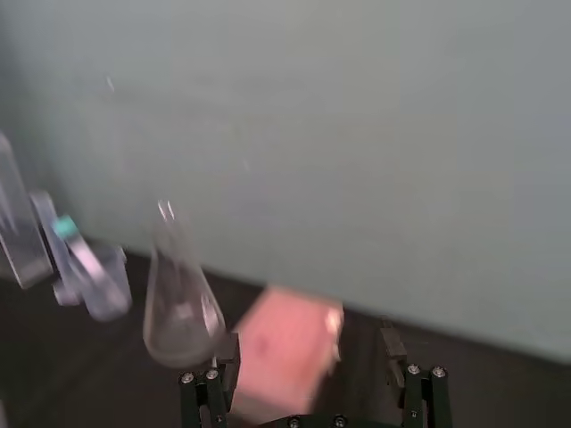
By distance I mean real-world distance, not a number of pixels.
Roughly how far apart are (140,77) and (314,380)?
0.51 metres

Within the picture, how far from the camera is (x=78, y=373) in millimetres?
453

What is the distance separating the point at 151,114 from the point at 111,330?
1.141 ft

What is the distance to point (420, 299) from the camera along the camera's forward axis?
53.4 cm

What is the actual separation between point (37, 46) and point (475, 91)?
689 millimetres

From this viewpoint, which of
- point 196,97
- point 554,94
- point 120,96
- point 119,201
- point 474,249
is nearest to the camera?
point 554,94

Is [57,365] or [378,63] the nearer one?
[378,63]

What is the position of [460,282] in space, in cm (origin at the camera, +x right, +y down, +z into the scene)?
(24.5, 8.9, 49.9)

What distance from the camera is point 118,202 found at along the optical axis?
2.257 ft

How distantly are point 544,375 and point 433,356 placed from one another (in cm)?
14.2

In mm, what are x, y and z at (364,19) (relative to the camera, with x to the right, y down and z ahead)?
(87, -230, 400)

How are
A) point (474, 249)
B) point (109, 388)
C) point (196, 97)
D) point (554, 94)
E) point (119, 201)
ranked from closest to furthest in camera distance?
point (554, 94) < point (109, 388) < point (474, 249) < point (196, 97) < point (119, 201)

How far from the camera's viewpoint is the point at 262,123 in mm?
504

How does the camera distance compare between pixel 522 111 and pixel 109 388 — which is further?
pixel 109 388

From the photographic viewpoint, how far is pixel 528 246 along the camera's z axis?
0.45 meters

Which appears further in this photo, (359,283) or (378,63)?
(359,283)

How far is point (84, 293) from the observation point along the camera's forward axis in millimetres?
507

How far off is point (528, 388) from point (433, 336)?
0.427 ft

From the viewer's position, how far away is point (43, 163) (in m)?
0.72

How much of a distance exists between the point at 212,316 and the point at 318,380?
20.4cm

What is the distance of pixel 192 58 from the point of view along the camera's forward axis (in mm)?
500

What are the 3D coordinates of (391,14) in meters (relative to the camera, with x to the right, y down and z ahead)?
(0.114, -0.229, 0.389)

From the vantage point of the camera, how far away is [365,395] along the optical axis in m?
0.42
